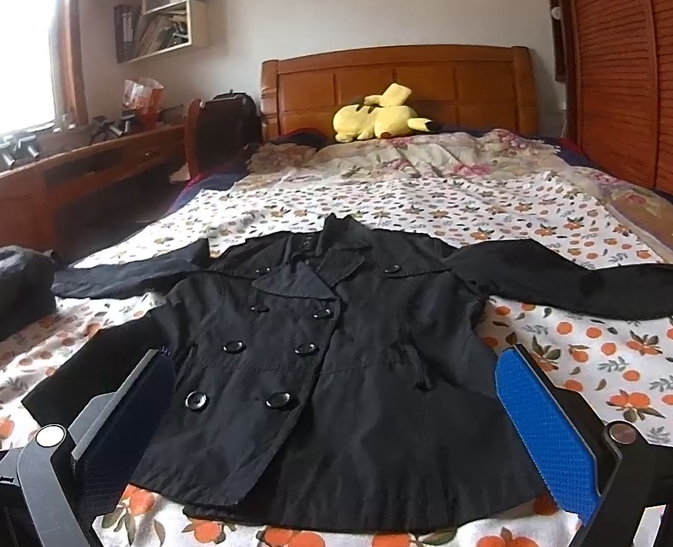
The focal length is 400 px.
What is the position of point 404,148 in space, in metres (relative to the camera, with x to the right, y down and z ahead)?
(0.304, -0.552, 1.684)

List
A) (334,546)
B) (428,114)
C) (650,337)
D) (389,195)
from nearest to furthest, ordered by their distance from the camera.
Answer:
(334,546) < (650,337) < (389,195) < (428,114)

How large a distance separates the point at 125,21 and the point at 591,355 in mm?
2758

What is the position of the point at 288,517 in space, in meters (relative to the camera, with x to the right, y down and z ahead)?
(-0.034, 0.176, 0.245)

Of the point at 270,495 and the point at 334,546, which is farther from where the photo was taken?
the point at 270,495

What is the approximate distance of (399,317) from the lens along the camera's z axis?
51.3 cm

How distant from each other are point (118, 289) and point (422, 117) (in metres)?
1.756

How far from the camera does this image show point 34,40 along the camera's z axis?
141.5 cm

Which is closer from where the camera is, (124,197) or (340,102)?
(124,197)

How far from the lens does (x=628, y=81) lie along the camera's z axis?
3.150ft

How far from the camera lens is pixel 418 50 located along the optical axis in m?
1.868

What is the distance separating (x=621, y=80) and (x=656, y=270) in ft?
3.343

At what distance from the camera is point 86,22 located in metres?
1.641

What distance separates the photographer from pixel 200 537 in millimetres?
228

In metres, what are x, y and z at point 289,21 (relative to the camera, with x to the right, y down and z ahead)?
(-0.282, -1.463, 1.968)

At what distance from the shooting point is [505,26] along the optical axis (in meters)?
1.751

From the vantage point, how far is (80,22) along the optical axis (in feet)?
5.254

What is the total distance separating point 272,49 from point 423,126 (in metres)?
1.070

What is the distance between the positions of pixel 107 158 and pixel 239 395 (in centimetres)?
165.9

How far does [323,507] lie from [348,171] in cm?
136.9

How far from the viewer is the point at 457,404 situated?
32.7 cm

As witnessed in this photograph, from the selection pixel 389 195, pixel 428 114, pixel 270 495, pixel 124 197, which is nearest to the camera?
pixel 270 495

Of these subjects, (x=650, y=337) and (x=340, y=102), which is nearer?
(x=650, y=337)
